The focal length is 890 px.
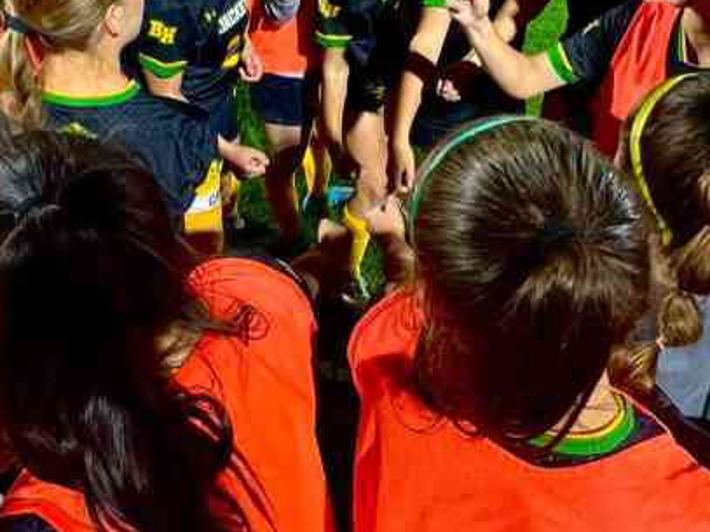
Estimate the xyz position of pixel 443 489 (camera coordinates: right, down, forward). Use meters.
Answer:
(0.13, 0.31, 1.31)

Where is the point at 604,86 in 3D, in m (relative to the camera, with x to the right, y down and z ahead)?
(0.87, -0.63, 3.08)

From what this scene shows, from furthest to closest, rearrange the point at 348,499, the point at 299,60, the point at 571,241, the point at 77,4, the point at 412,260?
the point at 299,60 > the point at 348,499 > the point at 77,4 > the point at 412,260 > the point at 571,241

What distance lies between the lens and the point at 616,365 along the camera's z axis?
1353 millimetres

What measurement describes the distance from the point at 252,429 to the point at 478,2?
77.4 inches

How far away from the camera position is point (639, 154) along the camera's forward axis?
1.80m

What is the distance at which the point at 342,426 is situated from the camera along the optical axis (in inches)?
121

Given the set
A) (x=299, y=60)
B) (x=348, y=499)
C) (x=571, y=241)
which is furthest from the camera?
(x=299, y=60)

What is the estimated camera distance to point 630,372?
1416mm

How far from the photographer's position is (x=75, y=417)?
1.21 m

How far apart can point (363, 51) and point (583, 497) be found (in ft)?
9.95

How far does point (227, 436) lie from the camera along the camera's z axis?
1.31 m

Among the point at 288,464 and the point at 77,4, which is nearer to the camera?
the point at 288,464

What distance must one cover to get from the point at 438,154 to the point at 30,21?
56.5 inches

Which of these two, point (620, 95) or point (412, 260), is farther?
point (620, 95)

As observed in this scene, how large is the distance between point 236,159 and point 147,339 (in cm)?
184

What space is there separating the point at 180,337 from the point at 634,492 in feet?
2.17

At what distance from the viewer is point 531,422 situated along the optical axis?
1242 millimetres

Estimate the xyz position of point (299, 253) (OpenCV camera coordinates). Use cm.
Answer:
(-27, -6, 431)

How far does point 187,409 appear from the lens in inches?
50.3

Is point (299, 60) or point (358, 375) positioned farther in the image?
point (299, 60)

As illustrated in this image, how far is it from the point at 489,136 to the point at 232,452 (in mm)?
597

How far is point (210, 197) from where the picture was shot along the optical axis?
2643mm
